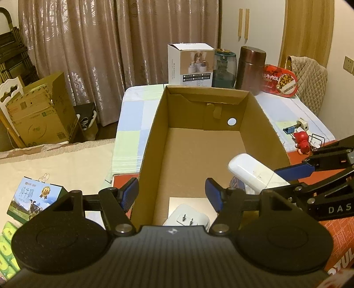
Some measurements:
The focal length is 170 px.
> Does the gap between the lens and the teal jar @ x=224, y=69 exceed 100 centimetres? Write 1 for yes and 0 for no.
0
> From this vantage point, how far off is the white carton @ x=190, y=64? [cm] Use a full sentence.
The distance from the camera to the white carton @ x=190, y=64 is 50.9 centimetres.
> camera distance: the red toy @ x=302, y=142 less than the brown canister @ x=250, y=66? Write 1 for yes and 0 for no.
1
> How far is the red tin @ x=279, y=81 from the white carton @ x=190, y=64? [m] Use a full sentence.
The distance separating the red tin @ x=279, y=81 and the white carton @ x=190, y=64 is roughly 0.429 metres.
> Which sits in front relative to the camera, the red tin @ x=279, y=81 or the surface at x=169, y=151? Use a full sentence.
Of the surface at x=169, y=151 and the red tin @ x=279, y=81, the one nearer the lens is the surface at x=169, y=151.
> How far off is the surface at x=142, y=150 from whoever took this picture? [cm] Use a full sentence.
The camera is separated from the surface at x=142, y=150 by 40.8 centimetres.
